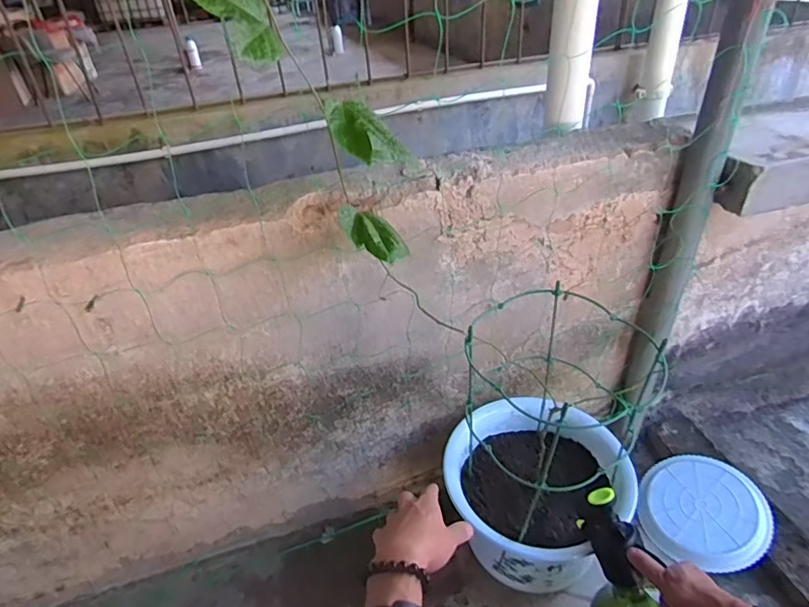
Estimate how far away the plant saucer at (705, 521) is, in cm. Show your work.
Opposite edges: (637, 515), (773, 516)
True size ~ 28.4 cm
Apparent size = sqrt((773 - 637)**2 + (516 - 515)**2) = 136 px
Focal length ~ 510 px
Distance from the camera = focal length * true size / apparent size = 510 * 28.4 / 136 = 106.5 cm
